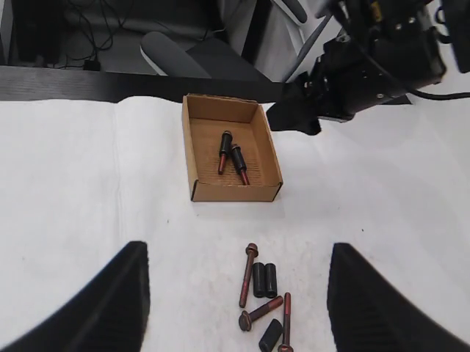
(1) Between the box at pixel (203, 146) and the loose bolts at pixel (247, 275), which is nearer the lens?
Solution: loose bolts
